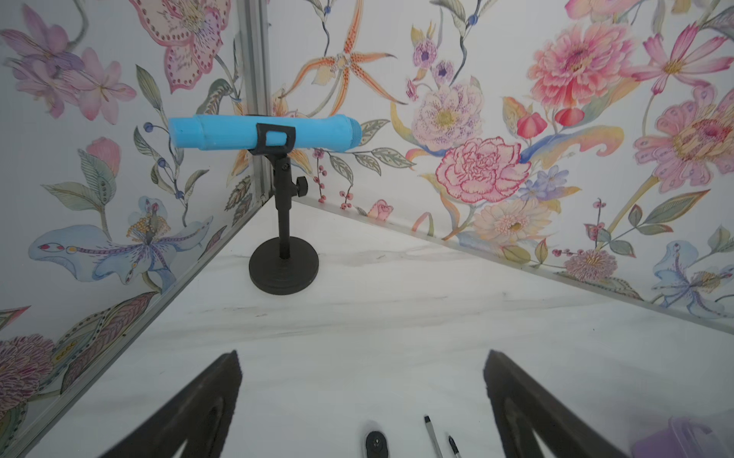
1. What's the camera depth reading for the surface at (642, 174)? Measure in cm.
43.0
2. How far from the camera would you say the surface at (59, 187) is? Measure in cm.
25.8
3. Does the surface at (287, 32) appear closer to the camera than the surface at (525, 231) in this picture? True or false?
True
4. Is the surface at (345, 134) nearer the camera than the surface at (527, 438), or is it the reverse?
surface at (527, 438)
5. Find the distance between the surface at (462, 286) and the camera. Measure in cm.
47.6
